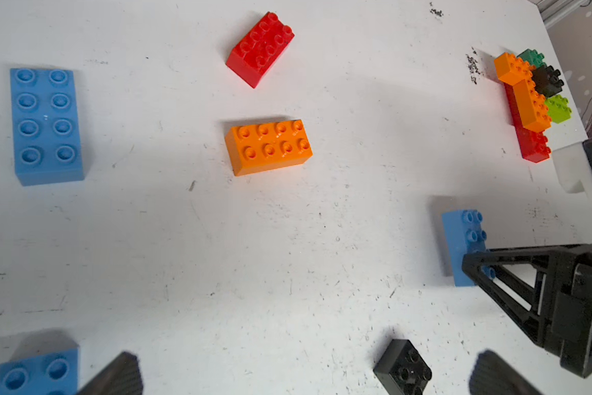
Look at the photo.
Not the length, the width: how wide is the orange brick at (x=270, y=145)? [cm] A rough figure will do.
3cm
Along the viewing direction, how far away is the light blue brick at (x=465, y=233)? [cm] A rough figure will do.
31cm
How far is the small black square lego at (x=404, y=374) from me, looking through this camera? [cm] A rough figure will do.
26cm
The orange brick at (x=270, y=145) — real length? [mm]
64mm
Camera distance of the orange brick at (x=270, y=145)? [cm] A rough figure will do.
27cm
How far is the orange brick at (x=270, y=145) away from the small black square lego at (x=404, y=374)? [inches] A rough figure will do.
7in
